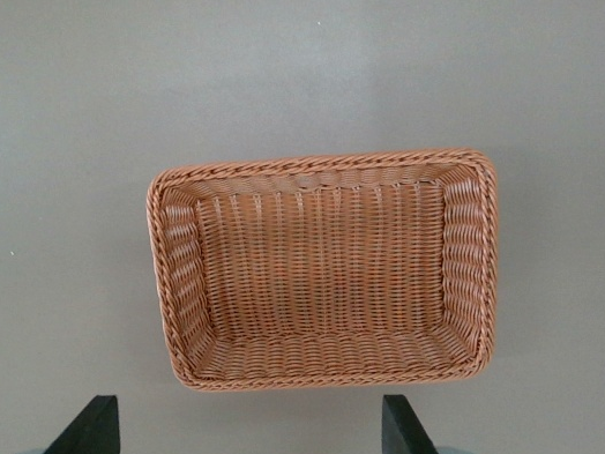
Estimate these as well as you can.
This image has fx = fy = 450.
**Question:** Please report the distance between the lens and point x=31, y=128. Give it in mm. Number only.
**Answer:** 472

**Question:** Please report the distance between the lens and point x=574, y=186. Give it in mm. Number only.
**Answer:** 490

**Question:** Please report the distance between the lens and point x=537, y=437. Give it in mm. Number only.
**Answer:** 542

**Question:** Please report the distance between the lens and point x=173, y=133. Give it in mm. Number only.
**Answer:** 475

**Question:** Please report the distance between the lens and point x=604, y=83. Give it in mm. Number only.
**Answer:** 472

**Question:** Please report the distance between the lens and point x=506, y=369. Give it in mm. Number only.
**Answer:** 526

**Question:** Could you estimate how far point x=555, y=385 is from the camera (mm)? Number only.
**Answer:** 530

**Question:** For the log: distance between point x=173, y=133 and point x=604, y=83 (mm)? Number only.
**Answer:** 448

